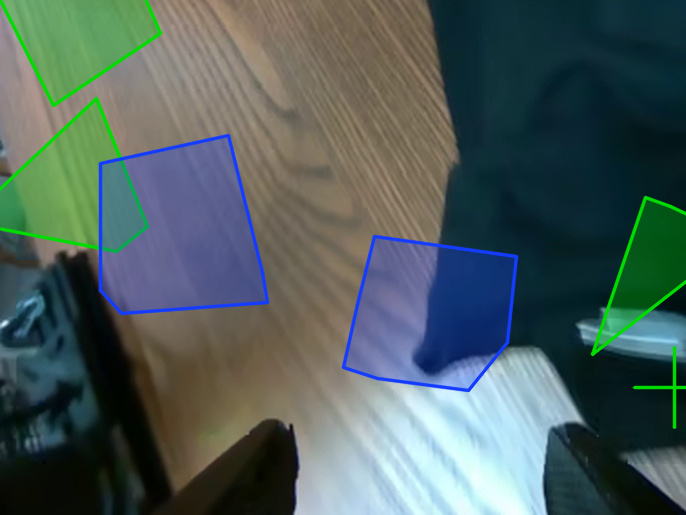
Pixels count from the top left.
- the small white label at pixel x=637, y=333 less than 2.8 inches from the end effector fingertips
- No
